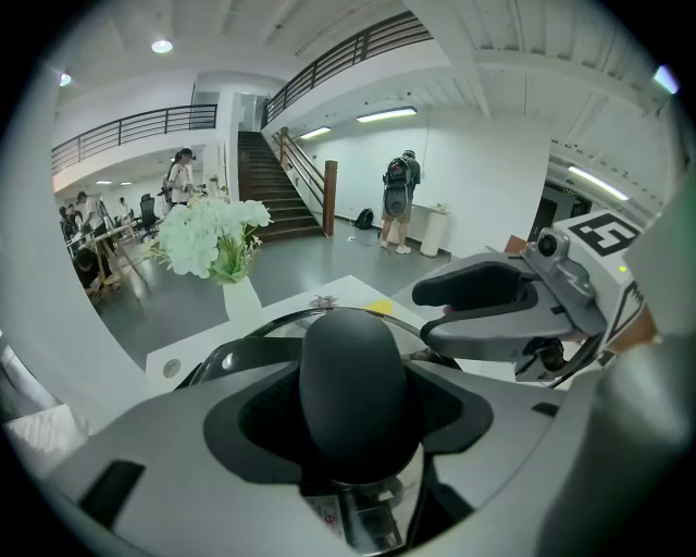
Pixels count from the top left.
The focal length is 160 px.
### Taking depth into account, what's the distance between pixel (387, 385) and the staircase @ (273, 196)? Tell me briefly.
The distance of pixel (387, 385) from the staircase @ (273, 196) is about 11.5 feet.

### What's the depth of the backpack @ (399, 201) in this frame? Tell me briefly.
The backpack @ (399, 201) sits 7.0 feet from the camera.

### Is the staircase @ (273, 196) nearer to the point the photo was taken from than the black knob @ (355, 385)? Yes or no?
no

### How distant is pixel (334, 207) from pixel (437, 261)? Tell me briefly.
The vector from pixel (437, 261) to pixel (334, 207) has a length of 6.4 feet.

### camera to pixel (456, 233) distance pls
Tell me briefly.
The camera is separated from pixel (456, 233) by 8.0 feet.

